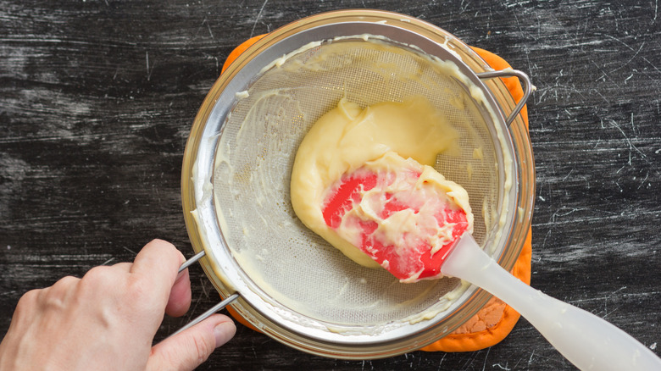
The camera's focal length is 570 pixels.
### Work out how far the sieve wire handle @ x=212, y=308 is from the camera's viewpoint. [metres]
about 0.327 metres

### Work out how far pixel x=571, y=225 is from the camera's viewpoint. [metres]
about 0.410 metres

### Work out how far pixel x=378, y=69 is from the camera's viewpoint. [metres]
about 0.384 metres

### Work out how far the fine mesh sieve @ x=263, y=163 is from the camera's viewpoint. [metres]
about 0.396 metres

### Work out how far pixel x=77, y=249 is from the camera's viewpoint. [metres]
about 0.424 metres

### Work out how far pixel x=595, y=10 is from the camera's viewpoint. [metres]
about 0.410 metres

